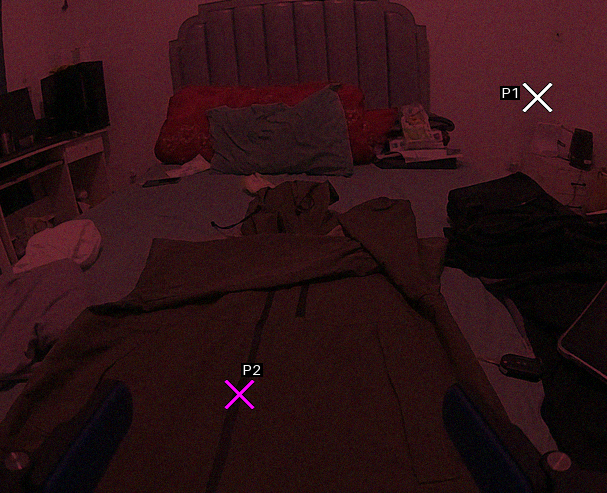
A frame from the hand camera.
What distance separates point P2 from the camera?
about 454 mm
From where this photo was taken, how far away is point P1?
about 1958 mm
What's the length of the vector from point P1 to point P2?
about 2541 mm
